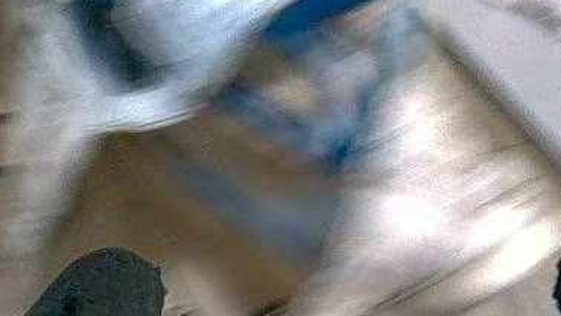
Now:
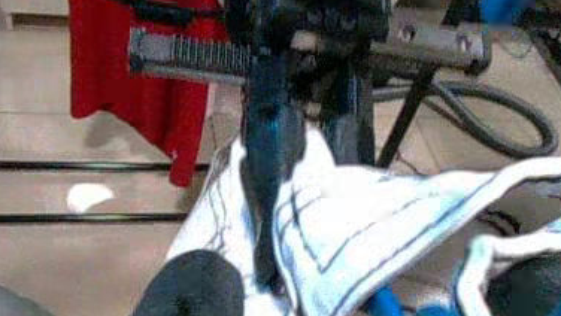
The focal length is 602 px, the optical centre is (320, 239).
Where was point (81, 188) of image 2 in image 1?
out of view
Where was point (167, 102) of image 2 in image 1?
out of view
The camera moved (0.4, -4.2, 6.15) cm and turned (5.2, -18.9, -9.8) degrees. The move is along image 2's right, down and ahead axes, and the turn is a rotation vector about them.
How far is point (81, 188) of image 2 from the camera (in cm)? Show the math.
Same point in image 1: out of view, so can't triangulate
Depth by eye ≈ 114.4 cm
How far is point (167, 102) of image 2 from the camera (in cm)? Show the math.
Same point in image 1: out of view, so can't triangulate
Depth by eye ≈ 101.1 cm
